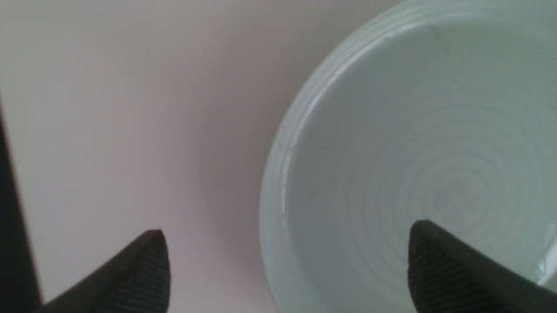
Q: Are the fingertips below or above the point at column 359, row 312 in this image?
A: above
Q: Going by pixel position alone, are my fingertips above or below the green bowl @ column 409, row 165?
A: below
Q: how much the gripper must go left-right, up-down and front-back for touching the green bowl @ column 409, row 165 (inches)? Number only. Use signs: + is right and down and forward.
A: 2.2, -0.1, 2.7
